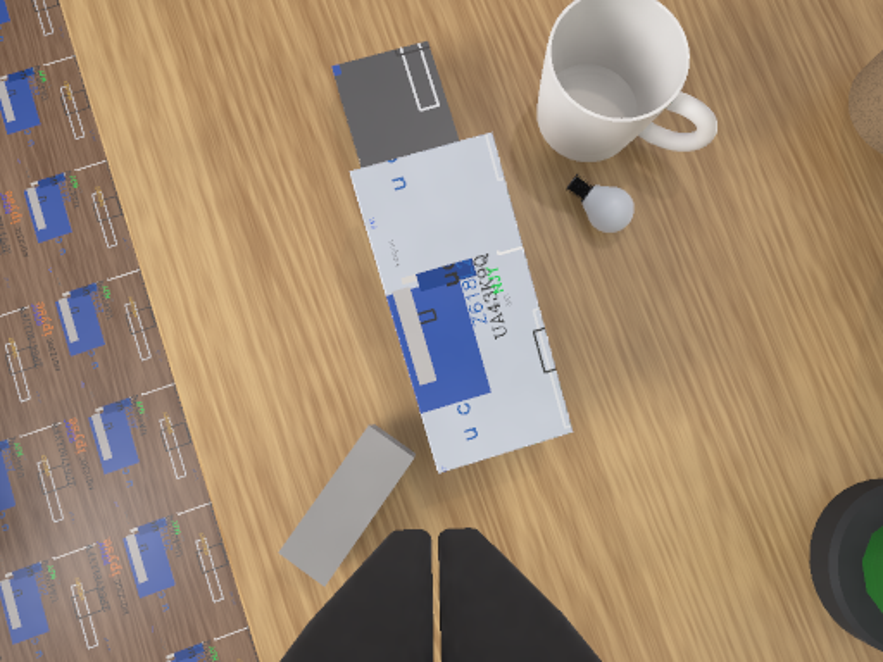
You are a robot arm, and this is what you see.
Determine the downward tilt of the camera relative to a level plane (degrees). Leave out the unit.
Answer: 82
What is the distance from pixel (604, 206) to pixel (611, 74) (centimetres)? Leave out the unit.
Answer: 8.8
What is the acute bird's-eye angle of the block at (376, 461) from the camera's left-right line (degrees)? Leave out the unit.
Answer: 55
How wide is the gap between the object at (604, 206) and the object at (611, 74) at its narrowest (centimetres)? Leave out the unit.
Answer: 1.2
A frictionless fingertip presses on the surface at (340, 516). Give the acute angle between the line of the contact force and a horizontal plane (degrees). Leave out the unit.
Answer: 90
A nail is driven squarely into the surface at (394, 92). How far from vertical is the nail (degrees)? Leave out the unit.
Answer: 0
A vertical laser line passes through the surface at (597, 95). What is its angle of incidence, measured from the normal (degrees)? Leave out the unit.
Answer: 0
